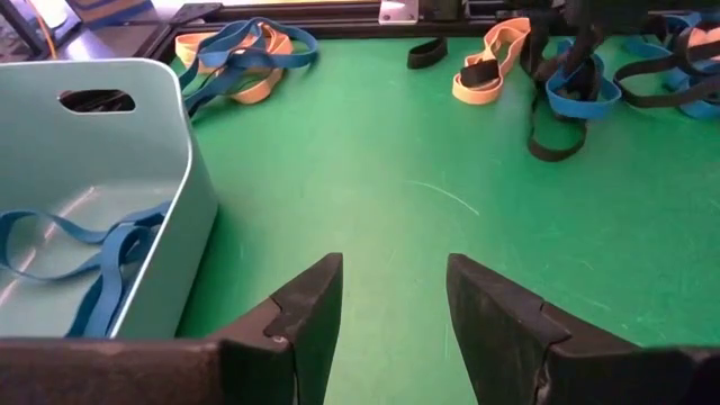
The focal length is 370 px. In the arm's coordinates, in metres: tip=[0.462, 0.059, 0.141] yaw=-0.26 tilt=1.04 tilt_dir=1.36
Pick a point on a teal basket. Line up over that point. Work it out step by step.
Teal basket: at (96, 164)
Going straight down, the gripper lands at: (400, 387)
Offset right in the image ~ -0.253 m
Offset up in the image ~ 0.172 m
Image right, in the arm's axes = (cos(yaw), sin(yaw)) = (cos(-0.26), sin(-0.26)) = (0.966, -0.257)
Image up, in the arm's axes = (-sin(yaw), cos(yaw)) = (0.257, 0.966)
Move = offset right * image right + offset up * image up = -0.253 * (0.966, -0.257) + 0.172 * (0.257, 0.966) = (-0.200, 0.231) m
Goal = tip + move = (0.462, 0.059) + (-0.200, 0.231) = (0.262, 0.290) m
Distance to move = sqrt((-0.200)**2 + 0.231**2) = 0.306 m
Lined up before moving (within 0.02 m)? 0.306 >= 0.02, so no
